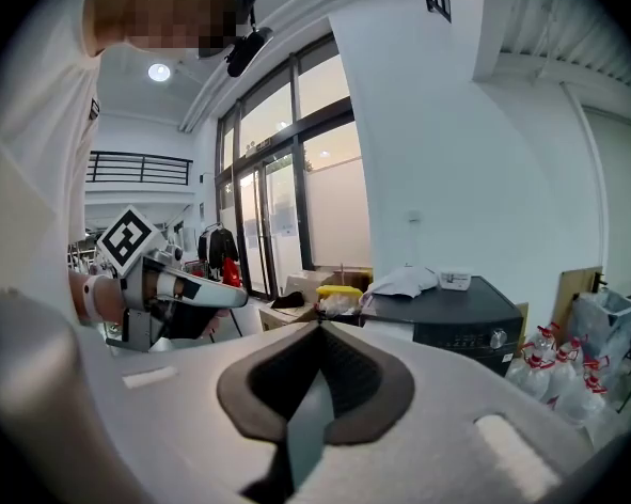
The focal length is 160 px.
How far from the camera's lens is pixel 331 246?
192.9 centimetres

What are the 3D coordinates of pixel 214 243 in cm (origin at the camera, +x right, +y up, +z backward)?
(-174.4, 12.8, -252.6)

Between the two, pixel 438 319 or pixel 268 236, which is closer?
pixel 438 319

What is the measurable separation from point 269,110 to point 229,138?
4.553ft

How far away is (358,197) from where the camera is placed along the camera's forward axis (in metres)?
1.65

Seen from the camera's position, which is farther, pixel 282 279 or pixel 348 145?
pixel 282 279

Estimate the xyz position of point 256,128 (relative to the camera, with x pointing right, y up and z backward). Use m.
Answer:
(-1.071, 2.208, -2.380)

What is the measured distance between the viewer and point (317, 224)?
6.538 ft

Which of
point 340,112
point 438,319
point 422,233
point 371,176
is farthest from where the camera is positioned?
point 340,112

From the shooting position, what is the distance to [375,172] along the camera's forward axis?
1211 millimetres

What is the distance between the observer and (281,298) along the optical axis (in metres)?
1.63

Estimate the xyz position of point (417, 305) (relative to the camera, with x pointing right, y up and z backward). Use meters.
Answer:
(0.389, -0.209, -0.538)

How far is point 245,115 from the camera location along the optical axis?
101.09 inches

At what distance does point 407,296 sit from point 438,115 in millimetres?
1389

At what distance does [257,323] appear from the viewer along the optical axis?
6.681 ft

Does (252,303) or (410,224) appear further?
(252,303)

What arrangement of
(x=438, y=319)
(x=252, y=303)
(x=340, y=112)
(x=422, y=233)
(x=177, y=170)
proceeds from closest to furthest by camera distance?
(x=438, y=319), (x=422, y=233), (x=340, y=112), (x=252, y=303), (x=177, y=170)

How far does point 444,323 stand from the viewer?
1.301 ft

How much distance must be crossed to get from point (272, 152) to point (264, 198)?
72.2 cm

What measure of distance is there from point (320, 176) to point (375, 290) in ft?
5.27

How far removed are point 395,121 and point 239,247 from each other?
9.788 feet

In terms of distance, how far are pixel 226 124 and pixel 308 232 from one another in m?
3.56

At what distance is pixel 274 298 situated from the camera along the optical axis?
262.1cm
